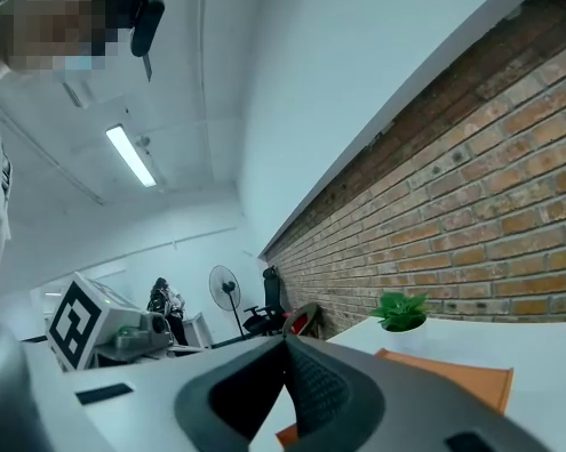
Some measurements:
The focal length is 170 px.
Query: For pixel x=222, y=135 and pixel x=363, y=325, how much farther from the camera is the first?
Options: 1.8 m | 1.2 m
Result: 1.8 m
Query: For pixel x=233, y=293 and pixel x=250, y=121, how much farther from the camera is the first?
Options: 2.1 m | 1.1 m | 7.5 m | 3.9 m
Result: 1.1 m
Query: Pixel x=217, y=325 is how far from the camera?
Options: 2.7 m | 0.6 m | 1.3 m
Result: 2.7 m
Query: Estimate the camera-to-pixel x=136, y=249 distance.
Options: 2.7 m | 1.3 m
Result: 2.7 m
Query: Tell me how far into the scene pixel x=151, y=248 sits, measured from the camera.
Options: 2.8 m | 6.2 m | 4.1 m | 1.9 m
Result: 2.8 m
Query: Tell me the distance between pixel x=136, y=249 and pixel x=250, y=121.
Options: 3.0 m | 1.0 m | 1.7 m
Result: 3.0 m
